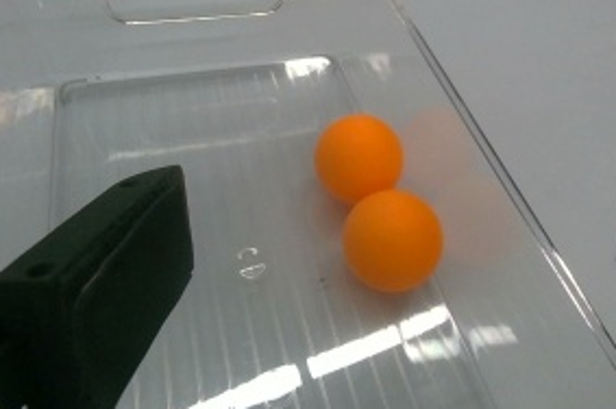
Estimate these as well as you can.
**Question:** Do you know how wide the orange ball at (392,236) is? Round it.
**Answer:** A grasp on the orange ball at (392,236) requires a jaw opening of about 4 cm.

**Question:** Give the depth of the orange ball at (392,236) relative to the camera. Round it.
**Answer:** The camera sees the orange ball at (392,236) at a depth of 18 cm.

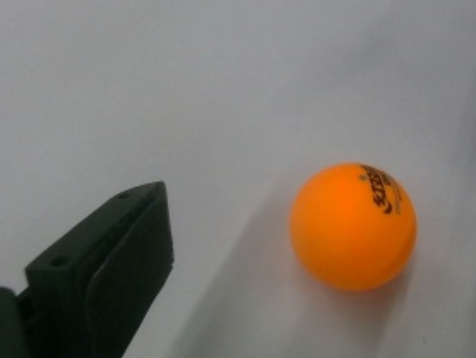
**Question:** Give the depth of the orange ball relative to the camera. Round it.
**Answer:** The camera sees the orange ball at a depth of 10 cm.

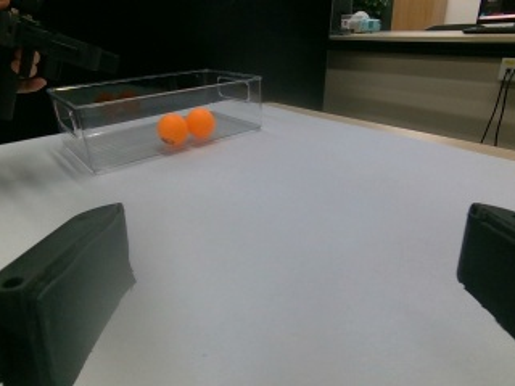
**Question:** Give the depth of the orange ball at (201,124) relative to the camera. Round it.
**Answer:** The camera sees the orange ball at (201,124) at a depth of 45 cm.

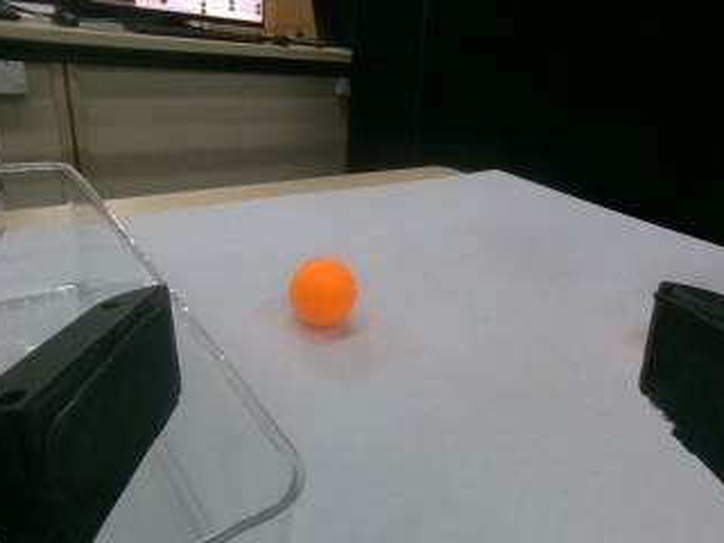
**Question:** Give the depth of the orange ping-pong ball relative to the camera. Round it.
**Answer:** The camera sees the orange ping-pong ball at a depth of 28 cm.

